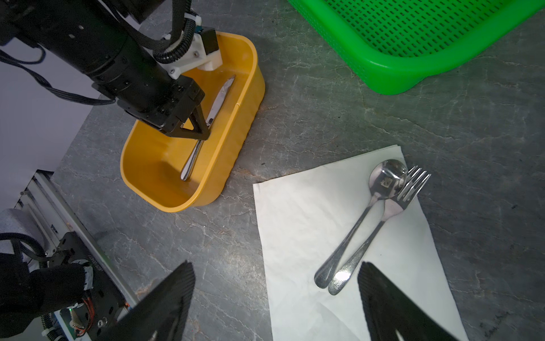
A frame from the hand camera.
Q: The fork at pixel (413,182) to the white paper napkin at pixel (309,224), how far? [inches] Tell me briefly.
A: It comes to 5 inches.
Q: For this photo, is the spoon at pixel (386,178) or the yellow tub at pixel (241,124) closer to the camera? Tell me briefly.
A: That's the spoon.
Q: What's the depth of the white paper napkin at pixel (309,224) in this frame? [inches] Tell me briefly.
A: Approximately 10 inches.
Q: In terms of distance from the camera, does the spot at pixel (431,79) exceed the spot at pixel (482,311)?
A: Yes.
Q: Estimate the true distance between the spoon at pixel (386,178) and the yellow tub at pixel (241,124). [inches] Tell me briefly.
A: Straight line: 8 inches.
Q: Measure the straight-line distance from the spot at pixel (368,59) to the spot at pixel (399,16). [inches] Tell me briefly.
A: Around 7 inches.
